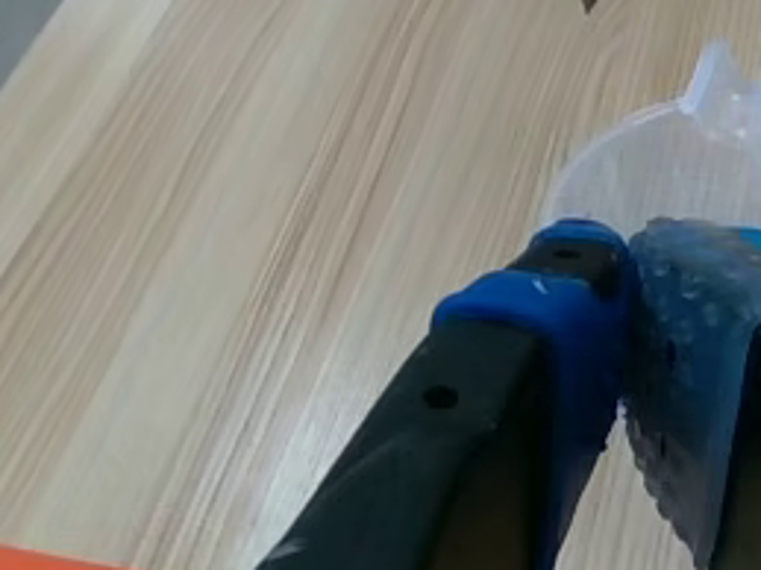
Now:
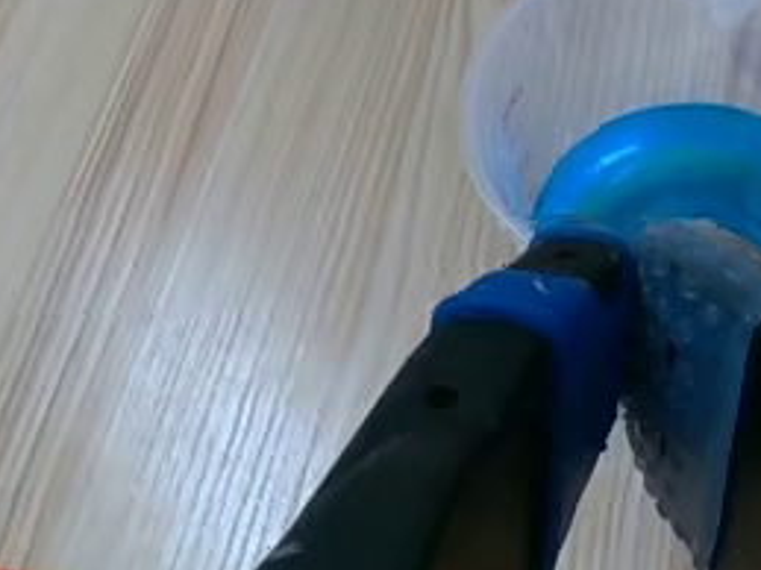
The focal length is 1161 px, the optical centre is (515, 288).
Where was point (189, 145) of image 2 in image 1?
[343, 264]
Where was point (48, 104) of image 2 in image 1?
[236, 232]
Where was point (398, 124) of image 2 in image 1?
[506, 248]
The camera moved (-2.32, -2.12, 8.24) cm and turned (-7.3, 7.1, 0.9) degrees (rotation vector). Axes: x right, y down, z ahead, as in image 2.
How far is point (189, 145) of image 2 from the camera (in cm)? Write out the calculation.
In image 1: (343, 264)
Lens distortion: small
With the camera's turn undone = (343, 264) rotated by (7.3, -7.1, -0.9) degrees = (188, 116)
Shift in y = 116 - 145 = -29 px
Pixels from centre = 116 - 288 = -172 px
Depth = (focal length * move down - pixels from centre * move ahead) / shift = (1161 * (-2.12) - (-172) * 8.24) / (-29) = (-2461.32 - (-1417.28)) / (-29) = -1044.04 / (-29) = 36.0 cm
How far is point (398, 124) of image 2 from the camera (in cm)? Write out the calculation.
In image 1: (506, 248)
Lens distortion: small
With the camera's turn undone = (506, 248) rotated by (7.3, -7.1, -0.9) degrees = (358, 99)
Shift in x = 358 - 398 = -40 px
Pixels from centre = 358 - 515 = -157 px
Depth = (focal length * move right - pixels from centre * move ahead) / shift = (1161 * (-2.32) - (-157) * 8.24) / (-40) = (-2693.52 - (-1293.68)) / (-40) = -1399.84 / (-40) = 35.0 cm
